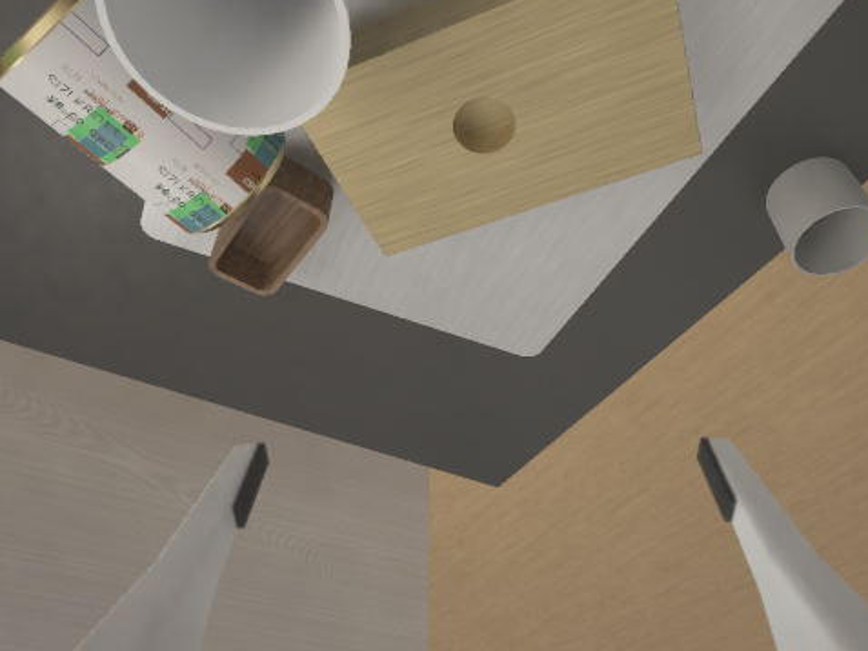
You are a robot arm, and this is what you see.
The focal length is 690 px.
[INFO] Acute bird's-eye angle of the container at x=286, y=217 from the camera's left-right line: 54°
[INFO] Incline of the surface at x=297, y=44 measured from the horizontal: 83°
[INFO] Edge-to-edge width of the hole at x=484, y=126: 3.2 cm
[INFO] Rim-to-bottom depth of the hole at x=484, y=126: 1.6 cm
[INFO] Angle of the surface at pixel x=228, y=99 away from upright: 7°
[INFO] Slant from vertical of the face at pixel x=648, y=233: 88°
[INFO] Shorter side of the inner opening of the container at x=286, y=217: 3.6 cm
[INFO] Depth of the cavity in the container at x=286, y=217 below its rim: 2.6 cm
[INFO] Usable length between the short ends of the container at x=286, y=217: 7.3 cm
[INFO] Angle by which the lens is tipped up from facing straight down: 46°
